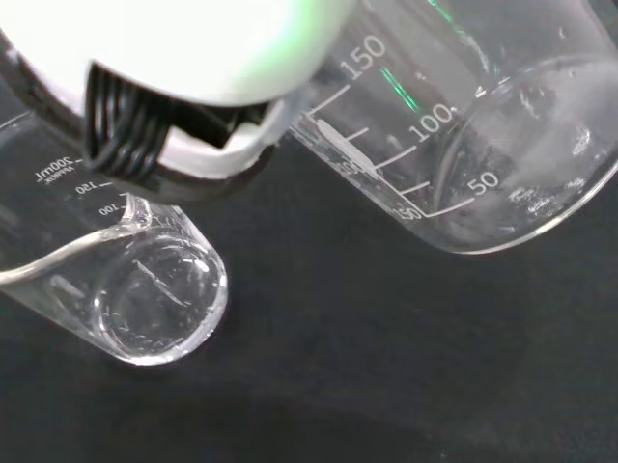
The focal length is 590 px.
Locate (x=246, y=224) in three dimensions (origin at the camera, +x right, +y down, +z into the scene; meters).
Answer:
(-0.031, -0.004, 0.284)

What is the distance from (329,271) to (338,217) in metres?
0.028

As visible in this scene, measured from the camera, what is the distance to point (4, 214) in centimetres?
22.2

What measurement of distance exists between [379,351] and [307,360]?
0.030 m

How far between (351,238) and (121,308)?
0.342ft

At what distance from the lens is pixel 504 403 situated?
0.718 feet

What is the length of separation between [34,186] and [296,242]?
11.1 cm

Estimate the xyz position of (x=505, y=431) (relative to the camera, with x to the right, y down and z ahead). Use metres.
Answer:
(0.070, 0.072, 0.214)

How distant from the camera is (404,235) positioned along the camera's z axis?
26.3 cm

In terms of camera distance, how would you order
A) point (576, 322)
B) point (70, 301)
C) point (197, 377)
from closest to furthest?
point (70, 301) → point (576, 322) → point (197, 377)

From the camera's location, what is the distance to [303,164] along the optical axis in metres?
0.296

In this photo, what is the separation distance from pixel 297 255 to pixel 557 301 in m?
0.110

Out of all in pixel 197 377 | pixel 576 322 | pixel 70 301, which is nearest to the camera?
pixel 70 301

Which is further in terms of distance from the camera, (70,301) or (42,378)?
(42,378)

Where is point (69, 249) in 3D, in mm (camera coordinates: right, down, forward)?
(-74, 5, 181)

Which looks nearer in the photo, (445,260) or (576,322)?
(576,322)

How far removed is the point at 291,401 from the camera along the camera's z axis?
23.6cm

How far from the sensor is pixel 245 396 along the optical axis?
0.241 meters

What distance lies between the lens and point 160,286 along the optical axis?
228 millimetres

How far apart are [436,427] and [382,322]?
1.81 inches

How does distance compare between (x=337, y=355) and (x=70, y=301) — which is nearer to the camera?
(x=70, y=301)

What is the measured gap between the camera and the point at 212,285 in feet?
0.838

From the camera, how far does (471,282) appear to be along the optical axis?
0.245m
